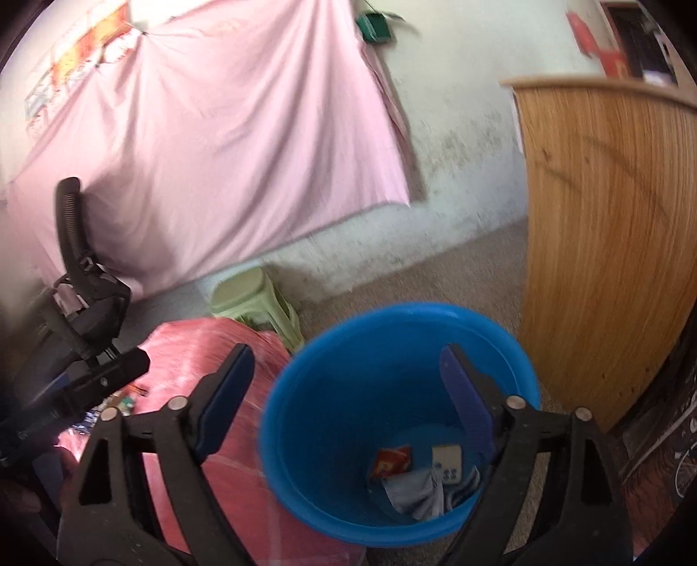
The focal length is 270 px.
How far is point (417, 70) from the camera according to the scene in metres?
0.829

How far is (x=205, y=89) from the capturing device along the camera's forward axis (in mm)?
698

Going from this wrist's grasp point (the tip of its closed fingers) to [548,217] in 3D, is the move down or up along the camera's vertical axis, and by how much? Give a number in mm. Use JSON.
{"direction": "up", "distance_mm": 146}

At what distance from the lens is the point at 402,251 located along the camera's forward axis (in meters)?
1.195

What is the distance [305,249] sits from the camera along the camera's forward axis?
109.6cm

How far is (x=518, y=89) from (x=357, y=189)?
743 mm

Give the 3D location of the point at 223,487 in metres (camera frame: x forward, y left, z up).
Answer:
(0.151, 0.098, -0.171)

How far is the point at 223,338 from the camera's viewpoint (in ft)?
1.101

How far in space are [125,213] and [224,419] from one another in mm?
1162

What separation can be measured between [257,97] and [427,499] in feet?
3.810

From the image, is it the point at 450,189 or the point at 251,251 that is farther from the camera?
the point at 450,189

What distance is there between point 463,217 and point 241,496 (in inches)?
51.45

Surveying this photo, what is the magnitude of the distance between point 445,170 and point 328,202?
542 millimetres

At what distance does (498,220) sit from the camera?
48.23 inches

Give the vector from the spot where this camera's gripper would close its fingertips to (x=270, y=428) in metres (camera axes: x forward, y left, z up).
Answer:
(0.103, 0.075, -0.116)

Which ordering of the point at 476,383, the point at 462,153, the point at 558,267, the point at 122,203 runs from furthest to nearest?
the point at 462,153 → the point at 122,203 → the point at 558,267 → the point at 476,383

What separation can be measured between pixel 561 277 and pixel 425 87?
0.928 metres

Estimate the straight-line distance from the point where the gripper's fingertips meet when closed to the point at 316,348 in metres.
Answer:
0.193

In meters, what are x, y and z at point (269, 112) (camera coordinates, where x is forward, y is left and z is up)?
(0.787, 0.260, 0.582)

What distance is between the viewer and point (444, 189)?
1.095 metres

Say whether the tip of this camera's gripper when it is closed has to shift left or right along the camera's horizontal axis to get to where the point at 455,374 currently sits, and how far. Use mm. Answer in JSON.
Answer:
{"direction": "right", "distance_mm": 43}

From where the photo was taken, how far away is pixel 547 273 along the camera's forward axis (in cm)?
42.6

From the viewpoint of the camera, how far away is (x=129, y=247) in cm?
86.0

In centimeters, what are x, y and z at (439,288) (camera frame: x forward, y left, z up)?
(103.4, -38.8, -4.5)

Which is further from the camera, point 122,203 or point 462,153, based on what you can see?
point 462,153

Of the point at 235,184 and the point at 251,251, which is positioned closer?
the point at 235,184

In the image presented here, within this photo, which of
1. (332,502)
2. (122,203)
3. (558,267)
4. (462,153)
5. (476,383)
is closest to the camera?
(476,383)
